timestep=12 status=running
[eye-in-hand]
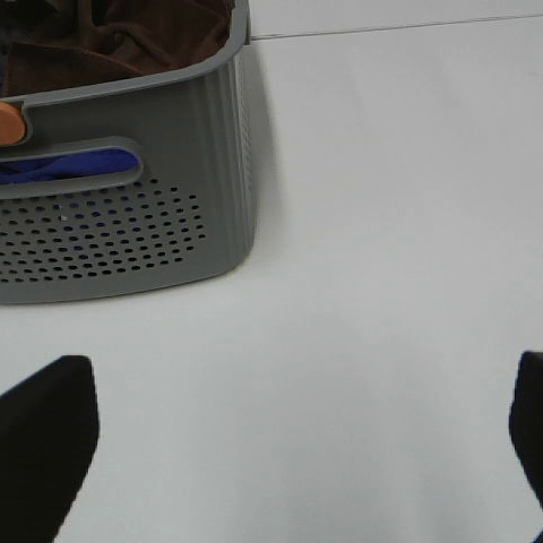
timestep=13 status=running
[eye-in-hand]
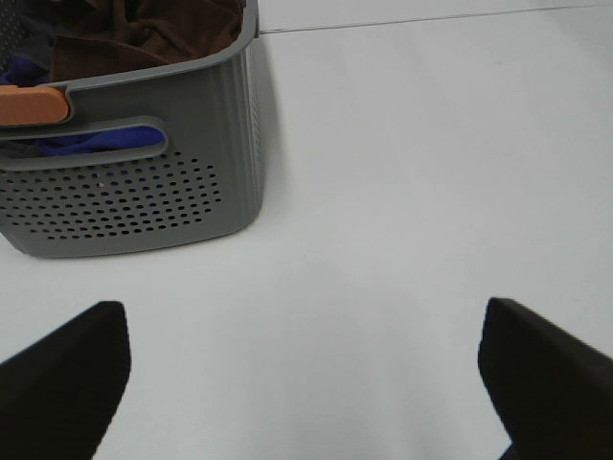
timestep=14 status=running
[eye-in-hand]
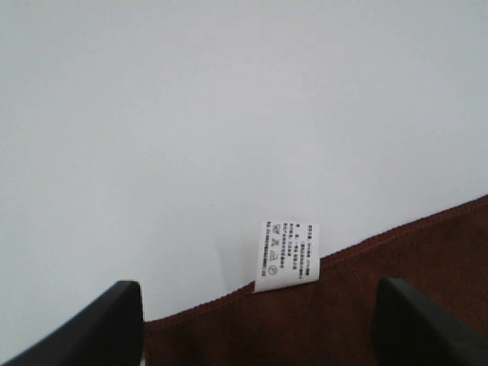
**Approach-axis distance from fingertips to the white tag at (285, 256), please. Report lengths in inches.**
3.3 inches

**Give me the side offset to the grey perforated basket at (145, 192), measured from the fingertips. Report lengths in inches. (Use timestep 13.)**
left: 4.8 inches

